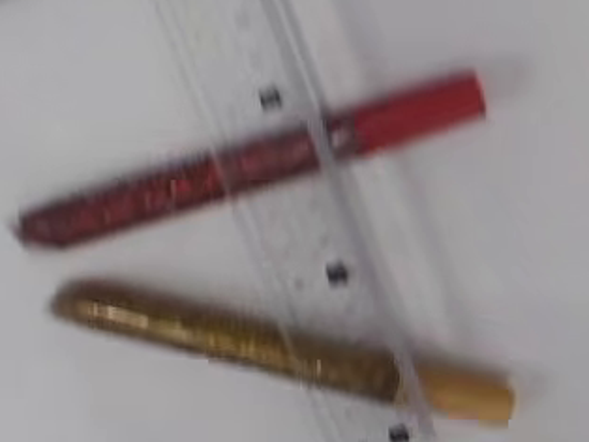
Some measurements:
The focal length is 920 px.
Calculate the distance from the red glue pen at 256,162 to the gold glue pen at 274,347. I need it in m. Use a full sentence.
The segment joining the red glue pen at 256,162 and the gold glue pen at 274,347 has a length of 0.051 metres.

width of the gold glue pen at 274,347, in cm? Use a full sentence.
A grasp on the gold glue pen at 274,347 requires a jaw opening of about 1.3 centimetres.

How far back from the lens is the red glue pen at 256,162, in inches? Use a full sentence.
The camera sees the red glue pen at 256,162 at a depth of 9.4 inches.

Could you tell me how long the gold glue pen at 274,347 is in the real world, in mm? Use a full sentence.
Measured along its longest side, the gold glue pen at 274,347 is about 130 millimetres.

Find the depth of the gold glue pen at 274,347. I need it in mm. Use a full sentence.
Measured from the camera, the gold glue pen at 274,347 is 252 millimetres away.

